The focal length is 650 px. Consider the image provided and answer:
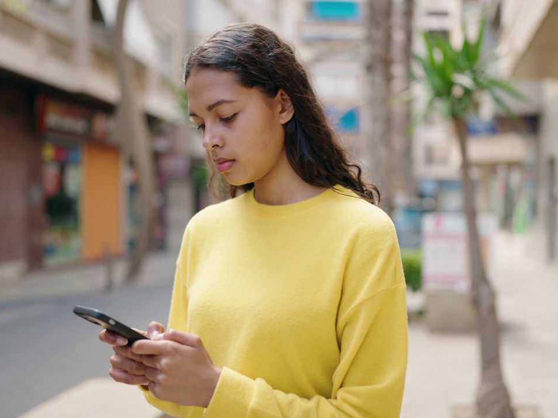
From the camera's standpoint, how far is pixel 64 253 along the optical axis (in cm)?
1734

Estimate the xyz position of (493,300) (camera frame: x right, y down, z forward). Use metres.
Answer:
(1.50, 0.64, 4.48)

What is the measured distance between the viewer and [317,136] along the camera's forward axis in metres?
1.72

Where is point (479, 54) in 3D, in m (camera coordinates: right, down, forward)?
(1.47, -1.13, 4.68)

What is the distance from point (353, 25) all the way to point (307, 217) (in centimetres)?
5466

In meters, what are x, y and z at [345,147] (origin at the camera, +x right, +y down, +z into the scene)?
(0.19, -0.18, 1.87)

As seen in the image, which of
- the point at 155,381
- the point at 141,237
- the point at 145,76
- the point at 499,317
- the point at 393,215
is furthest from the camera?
the point at 145,76

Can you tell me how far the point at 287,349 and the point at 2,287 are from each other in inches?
515

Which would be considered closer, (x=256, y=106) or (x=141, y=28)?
(x=256, y=106)

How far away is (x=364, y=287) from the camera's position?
1.46 metres

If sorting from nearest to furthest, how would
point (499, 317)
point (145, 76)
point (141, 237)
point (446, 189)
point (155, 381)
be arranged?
point (155, 381)
point (499, 317)
point (141, 237)
point (145, 76)
point (446, 189)

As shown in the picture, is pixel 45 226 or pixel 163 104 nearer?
pixel 45 226

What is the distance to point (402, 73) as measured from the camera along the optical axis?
572 inches

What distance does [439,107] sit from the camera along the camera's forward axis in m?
4.75

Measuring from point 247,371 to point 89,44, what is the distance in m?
15.7

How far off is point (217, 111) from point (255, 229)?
329 millimetres

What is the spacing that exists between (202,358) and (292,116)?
2.19ft

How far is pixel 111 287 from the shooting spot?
41.3ft

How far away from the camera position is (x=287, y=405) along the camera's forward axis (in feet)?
4.69

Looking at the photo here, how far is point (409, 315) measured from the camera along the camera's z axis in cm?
822

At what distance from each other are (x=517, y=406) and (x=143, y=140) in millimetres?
10275

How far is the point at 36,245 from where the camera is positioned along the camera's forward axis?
15.8 m

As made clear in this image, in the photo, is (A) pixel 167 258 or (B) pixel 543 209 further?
(A) pixel 167 258
